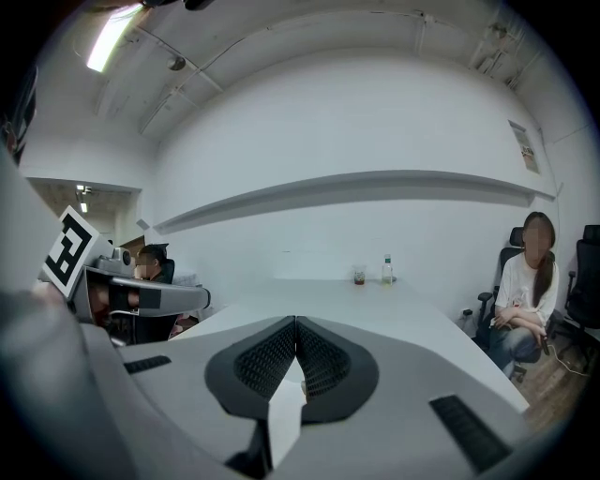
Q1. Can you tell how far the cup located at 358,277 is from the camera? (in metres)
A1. ~0.861 metres.

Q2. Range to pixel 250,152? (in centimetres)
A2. ~101.7 centimetres.

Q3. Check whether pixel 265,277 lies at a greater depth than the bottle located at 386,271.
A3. Yes.

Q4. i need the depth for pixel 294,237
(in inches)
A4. ~43.2 inches.

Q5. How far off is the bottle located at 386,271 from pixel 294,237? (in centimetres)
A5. ~68.6 centimetres.

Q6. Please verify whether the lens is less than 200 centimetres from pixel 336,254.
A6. Yes.

